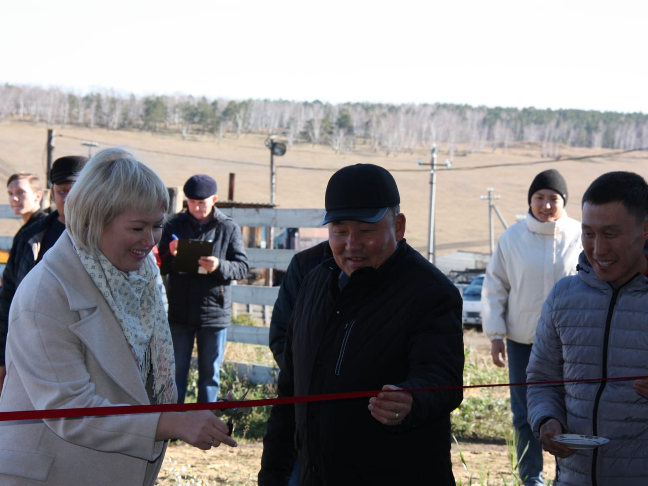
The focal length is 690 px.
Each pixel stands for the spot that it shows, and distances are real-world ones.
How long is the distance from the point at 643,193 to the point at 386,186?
1021mm

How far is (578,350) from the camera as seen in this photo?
2636 mm

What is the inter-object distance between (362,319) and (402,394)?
33 cm

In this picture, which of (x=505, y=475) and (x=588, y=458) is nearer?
(x=588, y=458)

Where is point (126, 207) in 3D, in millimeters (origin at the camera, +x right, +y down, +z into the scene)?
(-634, -113, 2203)

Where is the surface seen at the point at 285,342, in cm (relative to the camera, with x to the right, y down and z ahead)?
(-15, 38, 268)

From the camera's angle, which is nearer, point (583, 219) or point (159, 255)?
point (583, 219)

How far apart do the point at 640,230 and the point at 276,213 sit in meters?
4.52

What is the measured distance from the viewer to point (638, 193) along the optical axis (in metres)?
2.58

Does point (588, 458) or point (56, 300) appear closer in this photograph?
point (56, 300)

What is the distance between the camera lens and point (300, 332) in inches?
97.8

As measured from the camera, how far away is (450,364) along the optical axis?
85.6 inches

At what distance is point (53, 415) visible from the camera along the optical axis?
1886 millimetres

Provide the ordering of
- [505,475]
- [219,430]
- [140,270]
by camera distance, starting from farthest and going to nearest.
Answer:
[505,475] > [140,270] > [219,430]

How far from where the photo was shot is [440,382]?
6.98ft

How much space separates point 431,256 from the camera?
128 feet

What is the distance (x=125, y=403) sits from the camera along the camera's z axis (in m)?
2.15

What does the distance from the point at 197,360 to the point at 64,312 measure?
4409 mm

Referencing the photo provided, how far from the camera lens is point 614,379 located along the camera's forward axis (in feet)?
8.33

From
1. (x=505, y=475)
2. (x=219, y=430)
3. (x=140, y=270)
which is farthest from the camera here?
(x=505, y=475)

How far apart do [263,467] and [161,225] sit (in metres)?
0.97

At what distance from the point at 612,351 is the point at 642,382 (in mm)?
160

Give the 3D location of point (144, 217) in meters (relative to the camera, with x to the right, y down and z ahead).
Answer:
(-0.58, -0.08, 2.24)
